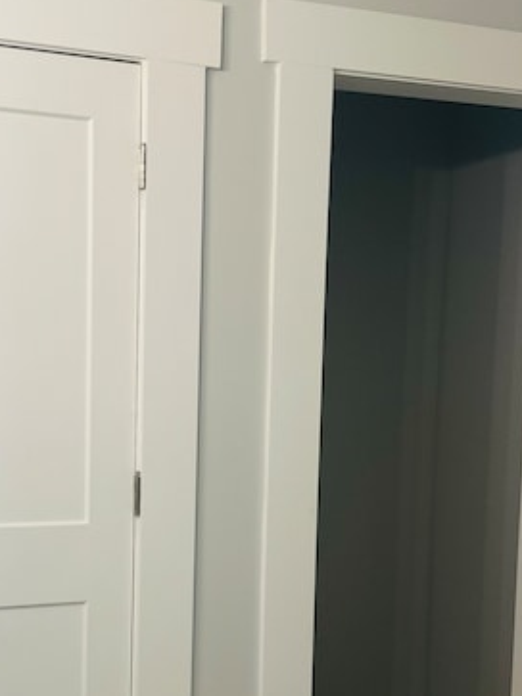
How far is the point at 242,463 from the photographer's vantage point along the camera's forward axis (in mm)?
2733

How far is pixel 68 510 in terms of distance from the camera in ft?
8.40

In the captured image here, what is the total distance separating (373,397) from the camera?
4076mm

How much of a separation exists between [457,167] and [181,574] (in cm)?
198

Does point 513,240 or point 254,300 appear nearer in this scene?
point 254,300

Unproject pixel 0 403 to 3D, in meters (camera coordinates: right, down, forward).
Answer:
(-0.56, 0.12, 2.49)

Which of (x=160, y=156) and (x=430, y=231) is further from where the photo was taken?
(x=430, y=231)

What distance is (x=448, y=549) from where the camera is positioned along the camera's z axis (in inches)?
159

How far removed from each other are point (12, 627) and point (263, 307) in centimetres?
93

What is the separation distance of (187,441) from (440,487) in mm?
1678

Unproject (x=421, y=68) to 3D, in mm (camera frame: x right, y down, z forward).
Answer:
(375, -656, 2876)

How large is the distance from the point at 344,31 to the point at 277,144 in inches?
12.1

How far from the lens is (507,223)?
3.81m

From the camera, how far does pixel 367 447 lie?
13.4 feet

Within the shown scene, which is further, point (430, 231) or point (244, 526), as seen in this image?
point (430, 231)

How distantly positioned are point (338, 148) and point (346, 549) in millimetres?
1358

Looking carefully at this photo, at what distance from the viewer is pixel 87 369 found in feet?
8.43

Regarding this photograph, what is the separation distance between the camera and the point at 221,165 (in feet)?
8.83

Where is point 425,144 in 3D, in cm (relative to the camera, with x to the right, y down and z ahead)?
(56, -69, 414)

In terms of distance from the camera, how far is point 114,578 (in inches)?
102

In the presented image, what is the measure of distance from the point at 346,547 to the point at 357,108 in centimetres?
149
